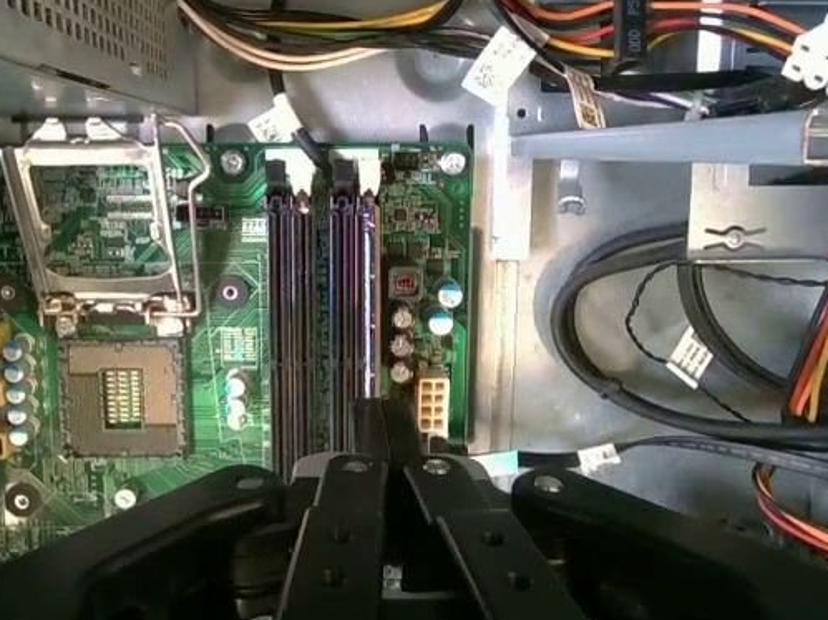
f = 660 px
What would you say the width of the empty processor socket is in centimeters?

4.0 cm

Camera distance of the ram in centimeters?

21.2 cm

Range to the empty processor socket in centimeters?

22.4 cm

